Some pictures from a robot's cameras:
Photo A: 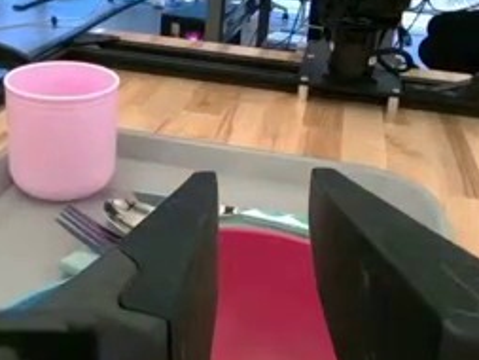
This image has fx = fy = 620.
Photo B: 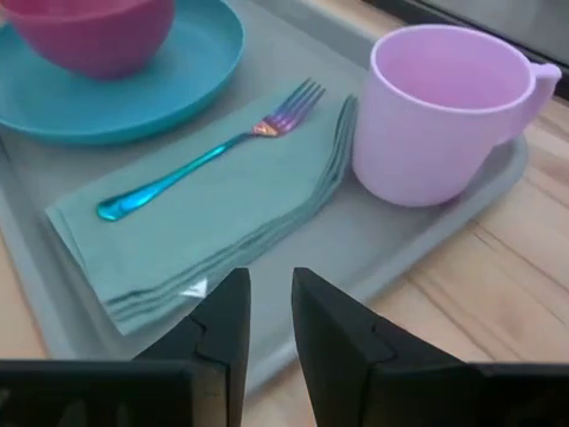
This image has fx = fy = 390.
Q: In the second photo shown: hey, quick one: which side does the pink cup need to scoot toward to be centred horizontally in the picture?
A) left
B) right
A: A) left
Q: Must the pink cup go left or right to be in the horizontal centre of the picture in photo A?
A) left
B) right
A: B) right
